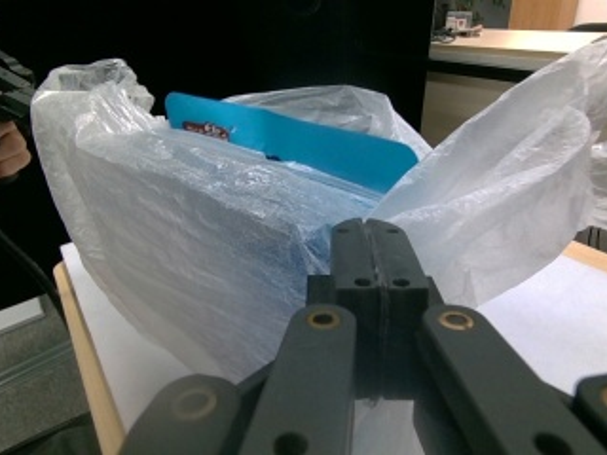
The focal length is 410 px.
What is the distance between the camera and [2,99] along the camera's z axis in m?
0.300

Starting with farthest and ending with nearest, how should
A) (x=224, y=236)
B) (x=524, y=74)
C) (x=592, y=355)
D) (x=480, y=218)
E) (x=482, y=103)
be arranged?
(x=482, y=103), (x=524, y=74), (x=592, y=355), (x=224, y=236), (x=480, y=218)

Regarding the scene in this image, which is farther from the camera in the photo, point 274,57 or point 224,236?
point 274,57

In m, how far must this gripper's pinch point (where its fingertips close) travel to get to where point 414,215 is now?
0.031

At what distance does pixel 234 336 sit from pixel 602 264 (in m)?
0.497

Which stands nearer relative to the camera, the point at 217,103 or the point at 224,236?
the point at 224,236

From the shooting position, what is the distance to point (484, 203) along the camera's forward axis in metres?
0.130

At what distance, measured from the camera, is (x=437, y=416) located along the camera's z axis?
67mm

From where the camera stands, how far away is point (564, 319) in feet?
1.319

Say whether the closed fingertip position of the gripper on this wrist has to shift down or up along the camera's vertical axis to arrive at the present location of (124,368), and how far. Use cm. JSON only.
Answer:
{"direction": "down", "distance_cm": 13.2}

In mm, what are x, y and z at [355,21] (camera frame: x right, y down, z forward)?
(168, -659, 1306)

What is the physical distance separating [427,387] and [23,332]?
5.910 feet

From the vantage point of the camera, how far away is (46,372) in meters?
1.360

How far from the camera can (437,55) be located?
138.9 centimetres

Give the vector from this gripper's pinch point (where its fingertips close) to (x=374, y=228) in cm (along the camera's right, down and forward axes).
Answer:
(0.4, -0.6, 0.2)

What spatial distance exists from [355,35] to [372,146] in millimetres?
1302

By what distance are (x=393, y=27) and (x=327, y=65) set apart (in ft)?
0.897

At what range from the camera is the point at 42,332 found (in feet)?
4.954

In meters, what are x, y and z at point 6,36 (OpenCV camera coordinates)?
(-0.654, -0.422, 0.944)

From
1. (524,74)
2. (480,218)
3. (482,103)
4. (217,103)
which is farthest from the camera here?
(482,103)

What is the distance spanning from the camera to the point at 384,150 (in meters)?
0.168

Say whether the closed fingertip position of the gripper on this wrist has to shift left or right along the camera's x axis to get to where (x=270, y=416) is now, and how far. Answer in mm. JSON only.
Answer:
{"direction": "left", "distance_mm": 19}

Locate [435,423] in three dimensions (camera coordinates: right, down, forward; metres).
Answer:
(0.022, 0.033, 0.069)

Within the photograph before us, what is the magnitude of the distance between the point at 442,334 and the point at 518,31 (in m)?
2.132

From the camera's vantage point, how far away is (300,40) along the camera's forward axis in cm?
126.0

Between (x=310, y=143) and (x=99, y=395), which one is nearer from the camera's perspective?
(x=310, y=143)

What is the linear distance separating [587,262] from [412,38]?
1.168m
